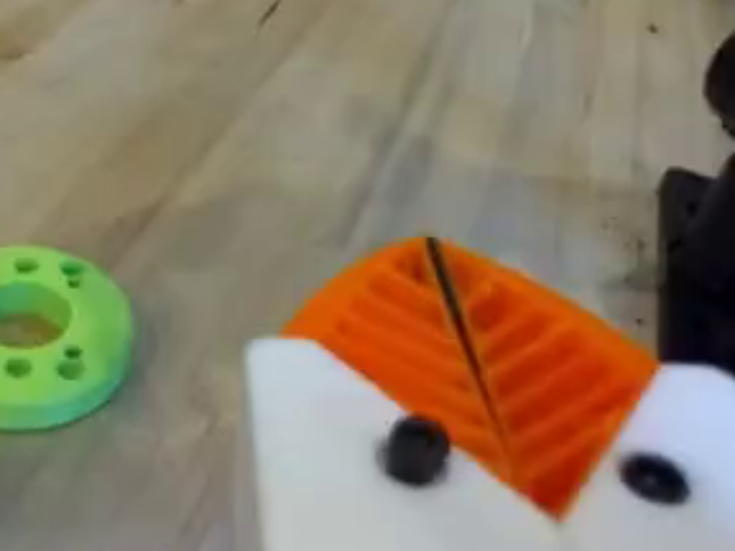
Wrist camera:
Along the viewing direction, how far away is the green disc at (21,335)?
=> 14.2 inches
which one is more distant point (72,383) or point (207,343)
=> point (207,343)
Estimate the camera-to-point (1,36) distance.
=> 21.4 inches
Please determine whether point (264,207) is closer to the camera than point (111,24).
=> yes
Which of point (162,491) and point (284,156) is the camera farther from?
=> point (284,156)
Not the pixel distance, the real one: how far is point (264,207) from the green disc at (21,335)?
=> 6.2 inches
